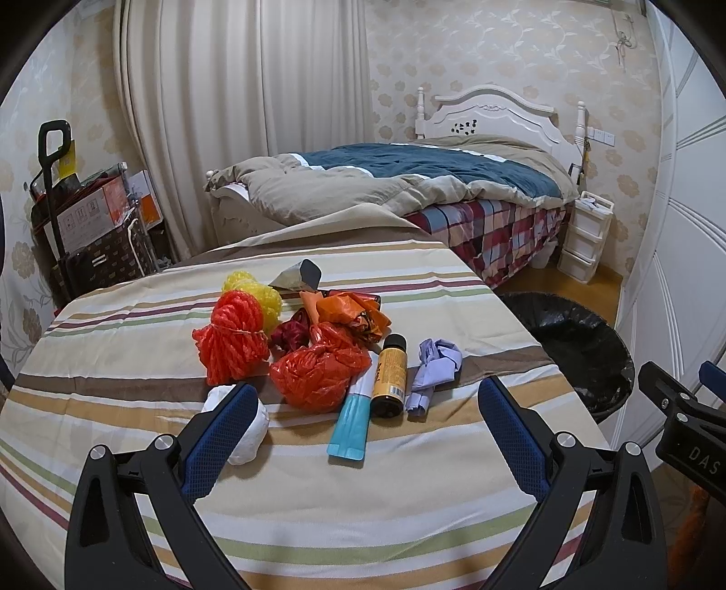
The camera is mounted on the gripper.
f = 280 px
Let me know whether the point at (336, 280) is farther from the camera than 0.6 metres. No
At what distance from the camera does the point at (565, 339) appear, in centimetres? 41.1 centimetres
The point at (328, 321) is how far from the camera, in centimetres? 22.5 centimetres
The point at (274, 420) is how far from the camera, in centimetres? 18.8 centimetres
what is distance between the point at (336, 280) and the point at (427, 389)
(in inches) 7.5 inches
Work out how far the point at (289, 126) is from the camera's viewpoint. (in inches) 69.4 inches
